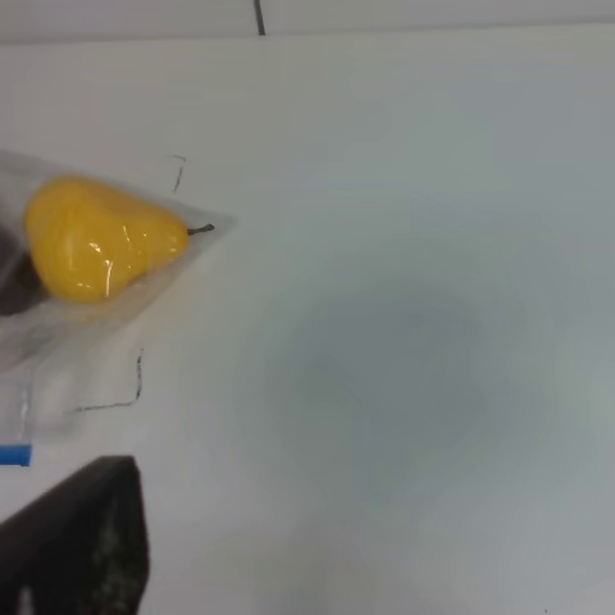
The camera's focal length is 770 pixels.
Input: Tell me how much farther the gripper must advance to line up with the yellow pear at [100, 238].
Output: About 0.352 metres
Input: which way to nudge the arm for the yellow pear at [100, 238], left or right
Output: Left
